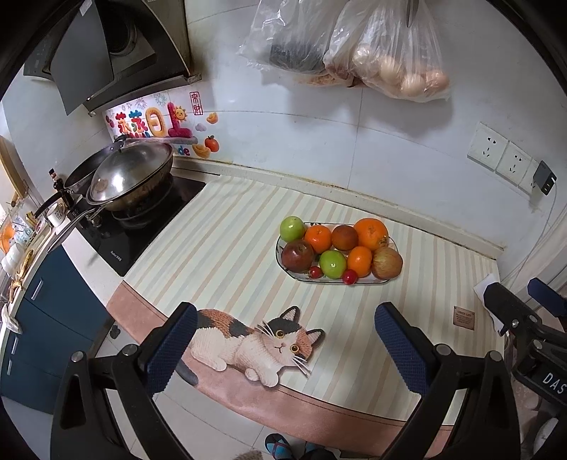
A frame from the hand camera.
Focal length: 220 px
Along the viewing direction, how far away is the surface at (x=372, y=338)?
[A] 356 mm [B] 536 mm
[A]

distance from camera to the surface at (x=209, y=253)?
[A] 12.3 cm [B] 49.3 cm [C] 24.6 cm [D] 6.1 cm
[B]

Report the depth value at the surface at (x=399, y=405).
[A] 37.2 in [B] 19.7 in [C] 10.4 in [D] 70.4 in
[C]

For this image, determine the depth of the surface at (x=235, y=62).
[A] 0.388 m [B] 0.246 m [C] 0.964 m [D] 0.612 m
[A]

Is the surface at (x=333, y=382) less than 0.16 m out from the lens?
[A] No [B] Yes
[A]

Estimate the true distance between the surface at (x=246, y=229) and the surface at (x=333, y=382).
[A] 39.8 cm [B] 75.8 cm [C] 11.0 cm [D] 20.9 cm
[A]

